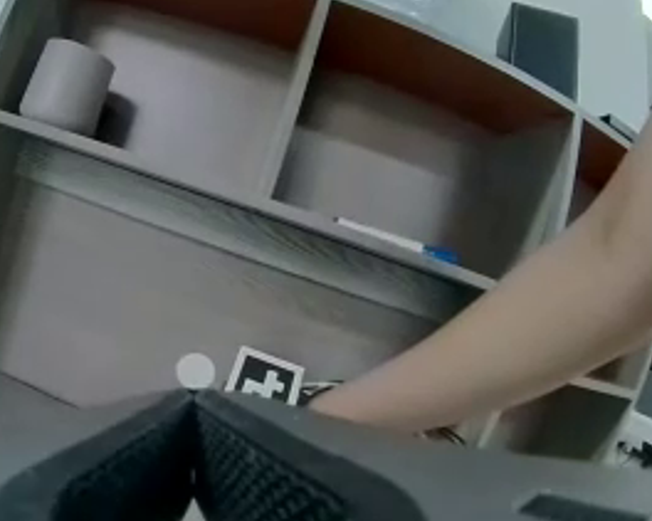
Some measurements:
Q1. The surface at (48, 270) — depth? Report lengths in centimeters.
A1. around 38.1 cm

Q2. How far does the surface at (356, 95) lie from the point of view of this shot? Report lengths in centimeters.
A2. around 46.1 cm

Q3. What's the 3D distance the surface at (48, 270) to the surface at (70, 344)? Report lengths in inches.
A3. around 4.1 in

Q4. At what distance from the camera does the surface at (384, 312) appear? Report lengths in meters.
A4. around 0.497 m

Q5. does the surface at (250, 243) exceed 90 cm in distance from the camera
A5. no

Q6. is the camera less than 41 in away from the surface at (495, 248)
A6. yes

